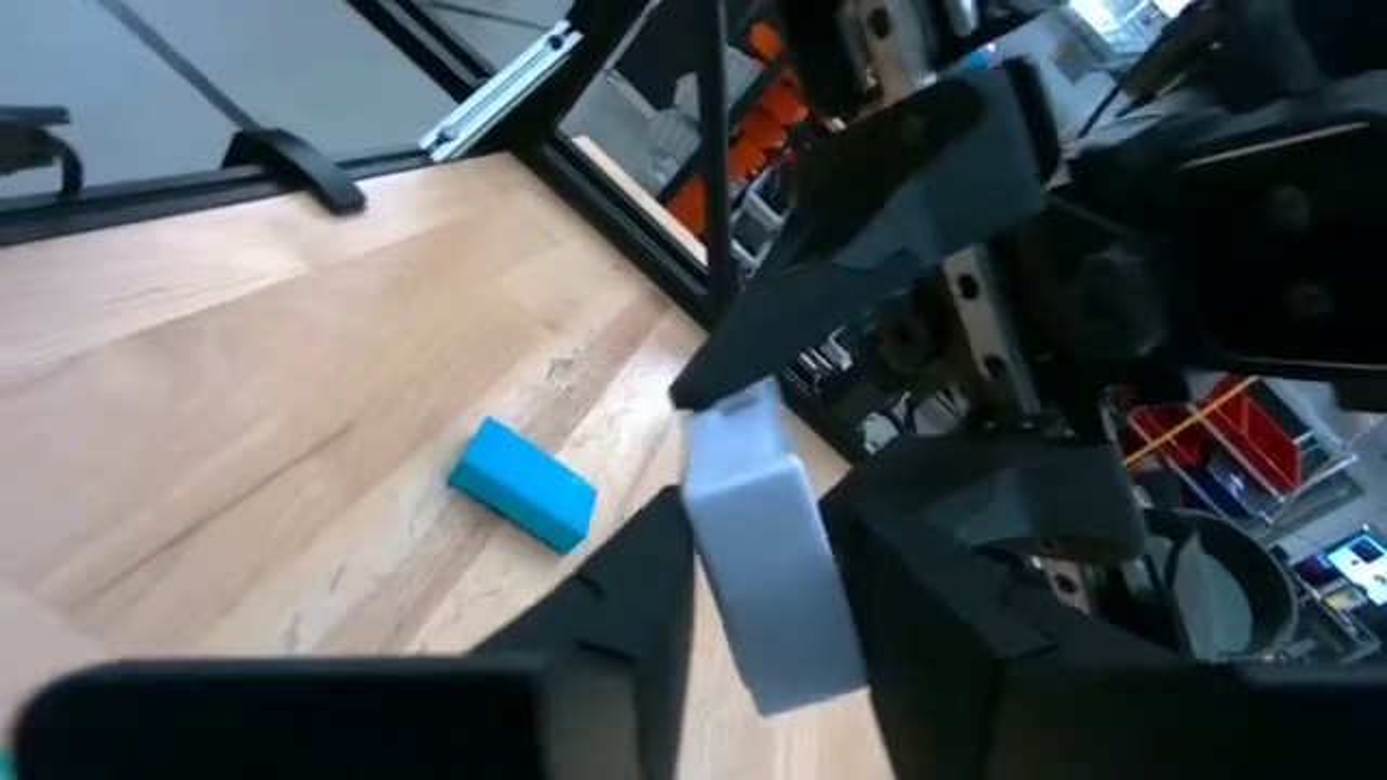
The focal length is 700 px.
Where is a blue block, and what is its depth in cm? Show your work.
Pixel: (508, 475)
Endpoints: (465, 448), (588, 522)
Apparent size = √((588 − 465)² + (522 − 448)²) = 144 px
Actual size ≈ 6.1 cm
Depth = focal length × actual size / apparent size = 700 × 6.1 / 144 = 29.7 cm
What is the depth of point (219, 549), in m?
0.209
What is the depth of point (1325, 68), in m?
0.152
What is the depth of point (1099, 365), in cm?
15.0
